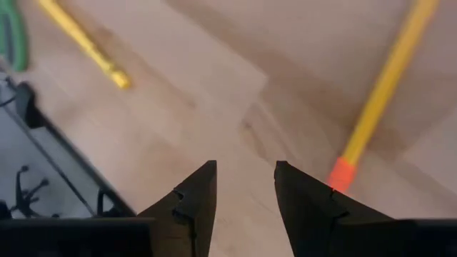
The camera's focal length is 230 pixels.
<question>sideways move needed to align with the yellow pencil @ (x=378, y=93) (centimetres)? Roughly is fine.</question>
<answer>Right: 6 centimetres.</answer>
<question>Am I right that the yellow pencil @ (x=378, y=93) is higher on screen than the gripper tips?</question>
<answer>Yes.</answer>
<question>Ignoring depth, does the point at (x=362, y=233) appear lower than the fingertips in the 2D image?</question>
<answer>Yes.</answer>
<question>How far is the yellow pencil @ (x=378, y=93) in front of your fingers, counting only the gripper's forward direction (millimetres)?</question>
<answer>16 millimetres.</answer>
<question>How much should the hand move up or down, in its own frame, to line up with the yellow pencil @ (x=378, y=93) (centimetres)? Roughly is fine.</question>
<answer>Up: 3 centimetres.</answer>
